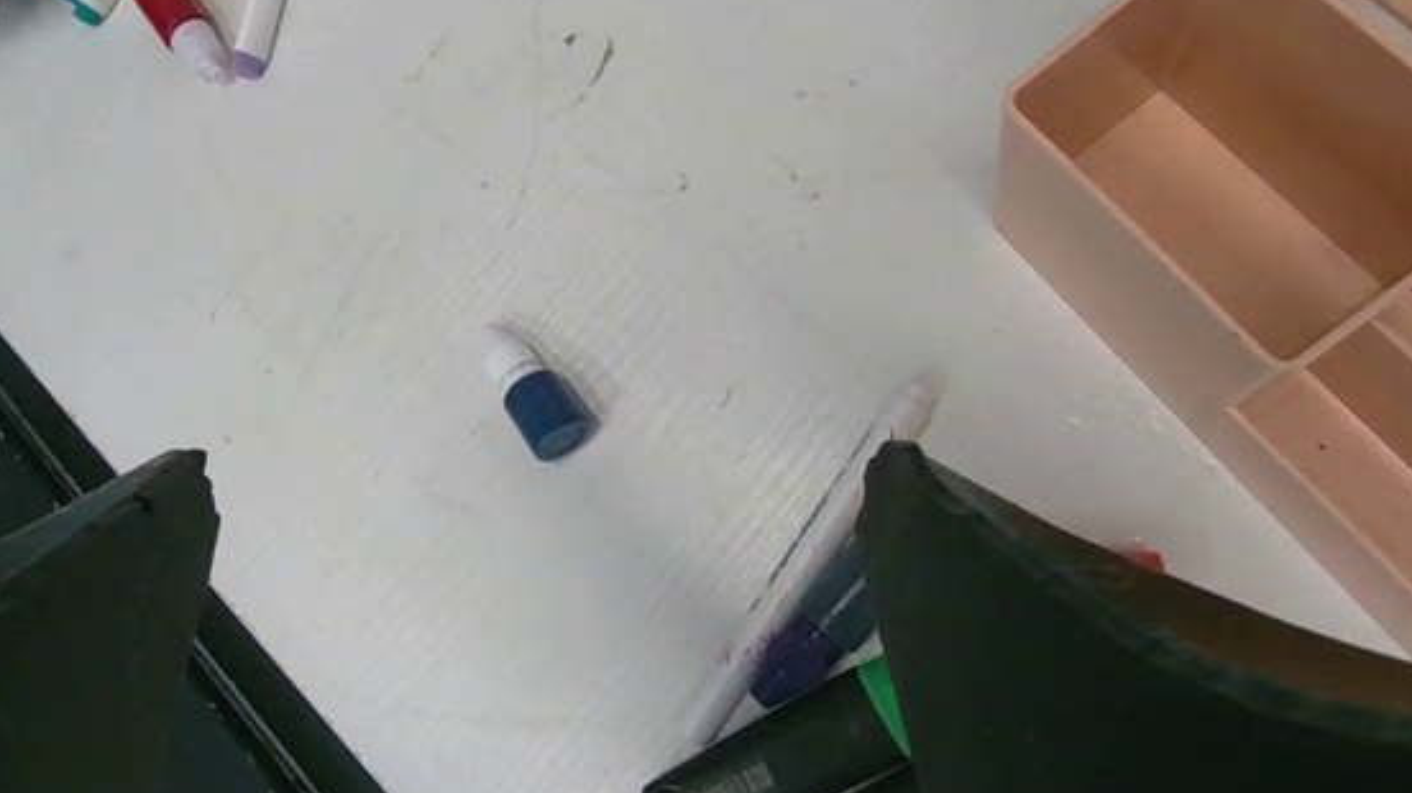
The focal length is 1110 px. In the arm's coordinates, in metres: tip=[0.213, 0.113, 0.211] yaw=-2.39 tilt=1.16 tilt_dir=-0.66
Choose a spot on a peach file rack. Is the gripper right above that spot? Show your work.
Peach file rack: at (1313, 147)
Spot straight below the gripper: (770, 556)
Gap right in the picture ≈ 0.147 m
Gap up in the picture ≈ 0.096 m
Picture right, in the arm's axes = (cos(yaw), sin(yaw)) = (cos(-2.39), sin(-2.39)) = (-0.731, -0.683)
Picture up, in the arm's axes = (-sin(yaw), cos(yaw)) = (0.683, -0.731)
Move = gap right × picture right + gap up × picture up = 0.147 × (-0.731, -0.683) + 0.096 × (0.683, -0.731) = (-0.042, -0.171) m
New position = tip + move = (0.213, 0.113) + (-0.042, -0.171) = (0.171, -0.058) m
Length of the move = √((-0.042)² + (-0.171)²) = 0.176 m
Lined up (within 0.02 m)? 0.176 ≥ 0.02, so no
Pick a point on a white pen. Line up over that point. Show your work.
White pen: at (906, 410)
Spot straight below the gripper: (770, 556)
Gap right in the picture ≈ 0.043 m
Gap up in the picture ≈ 0.040 m
Picture right, in the arm's axes = (cos(yaw), sin(yaw)) = (cos(-2.39), sin(-2.39)) = (-0.731, -0.683)
Picture up, in the arm's axes = (-sin(yaw), cos(yaw)) = (0.683, -0.731)
Move = gap right × picture right + gap up × picture up = 0.043 × (-0.731, -0.683) + 0.040 × (0.683, -0.731) = (-0.004, -0.059) m
New position = tip + move = (0.213, 0.113) + (-0.004, -0.059) = (0.209, 0.054) m
Length of the move = √((-0.004)² + (-0.059)²) = 0.059 m
Lined up before the move (within 0.02 m)? 0.059 ≥ 0.02, so no
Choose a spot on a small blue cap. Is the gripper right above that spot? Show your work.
Small blue cap: at (553, 420)
Spot straight below the gripper: (770, 556)
Gap right in the picture ≈ -0.061 m
Gap up in the picture ≈ 0.042 m
Picture right, in the arm's axes = (cos(yaw), sin(yaw)) = (cos(-2.39), sin(-2.39)) = (-0.731, -0.683)
Picture up, in the arm's axes = (-sin(yaw), cos(yaw)) = (0.683, -0.731)
Move = gap right × picture right + gap up × picture up = -0.061 × (-0.731, -0.683) + 0.042 × (0.683, -0.731) = (0.073, 0.011) m
New position = tip + move = (0.213, 0.113) + (0.073, 0.011) = (0.286, 0.124) m
Length of the move = √(0.073² + 0.011²) = 0.074 m
Lined up (within 0.02 m)? 0.074 ≥ 0.02, so no
